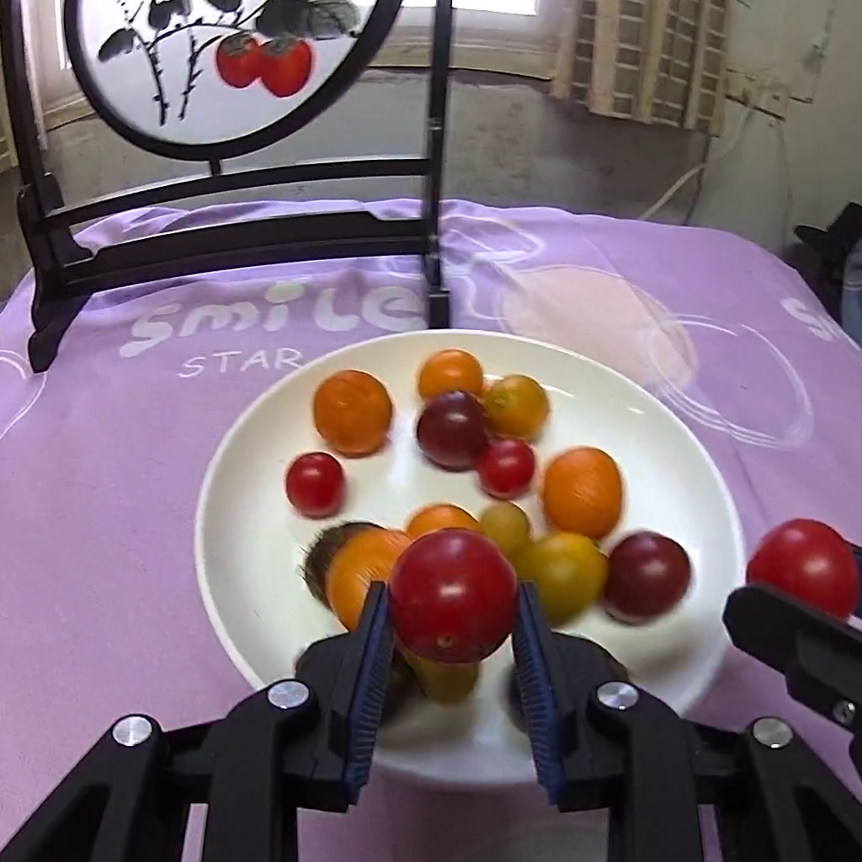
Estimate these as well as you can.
What's the minimum gripper opening that fits around the red tomato (centimeters)? Roughly is fine. Answer in a sentence.
The true width of the red tomato is 3 cm.
What distance separates the white plate from the camera (centimeters)? Roughly is fine. Answer in a sentence.
From the viewpoint of this photo, the white plate is 23 cm away.
How much distance separates the camera from the purple tablecloth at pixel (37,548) (centimeters)? Roughly is fine. Answer in a sentence.
The photo places the purple tablecloth at a depth of 22 cm.
